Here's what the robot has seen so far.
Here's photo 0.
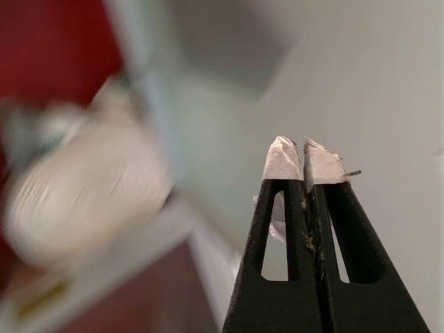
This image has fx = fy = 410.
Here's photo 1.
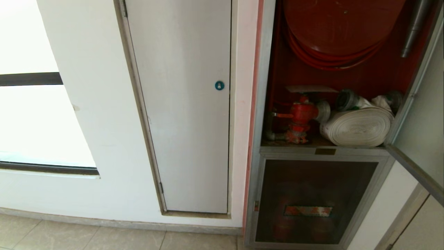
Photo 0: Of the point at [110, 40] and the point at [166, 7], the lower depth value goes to the point at [166, 7].
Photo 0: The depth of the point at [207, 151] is 679 mm.
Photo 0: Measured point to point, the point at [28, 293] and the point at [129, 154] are 261 mm apart.
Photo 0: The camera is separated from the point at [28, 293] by 650 mm.
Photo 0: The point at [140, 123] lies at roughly 728 mm from the camera.
